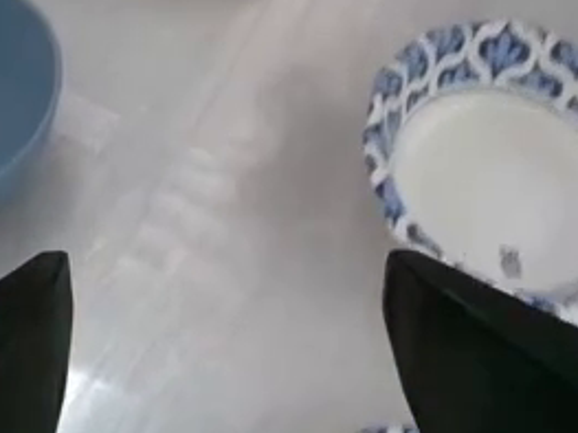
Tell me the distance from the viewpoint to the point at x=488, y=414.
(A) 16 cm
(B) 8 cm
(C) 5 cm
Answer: (B) 8 cm
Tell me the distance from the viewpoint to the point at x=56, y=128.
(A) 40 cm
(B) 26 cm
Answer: (A) 40 cm
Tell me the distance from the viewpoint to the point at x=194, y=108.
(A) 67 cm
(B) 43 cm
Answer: (B) 43 cm
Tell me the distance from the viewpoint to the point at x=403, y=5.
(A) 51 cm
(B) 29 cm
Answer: (A) 51 cm
